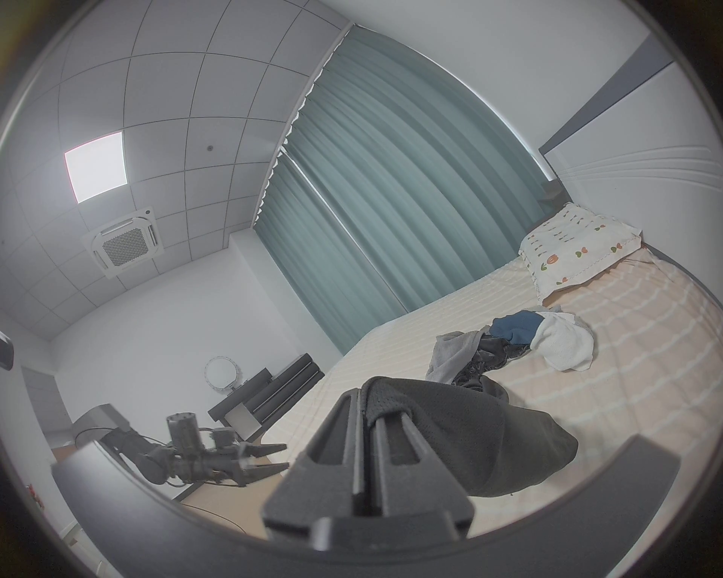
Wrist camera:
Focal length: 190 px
Prompt: the point at [421, 130] further from lens than the point at [270, 125]
(1) No (2) Yes
Response: 1

Prompt: what depth is the point at [366, 256] at
(1) 3.95 meters (2) 0.56 meters (3) 2.06 meters (4) 1.08 meters
Response: 3

Prompt: In the actual world, the point at [272, 183] is how far from the point at [270, 125]?
(1) 4.95 meters (2) 2.76 meters (3) 0.86 meters (4) 1.55 meters
Response: 3

Prompt: the depth at the point at [272, 183]?
(1) 8.88 meters (2) 16.99 meters (3) 2.43 meters (4) 4.64 meters
Response: 3

Prompt: The point at [447, 128]: more than 2.7 meters from the lens or not?
(1) No (2) Yes
Response: 1

Prompt: What is the distance between the camera and the point at [218, 162]?
(1) 1.63 meters (2) 0.85 meters
Response: 1

Prompt: Depth estimate for the point at [364, 201], please.
(1) 3.19 meters (2) 5.71 meters (3) 1.79 meters (4) 10.20 meters
Response: 3

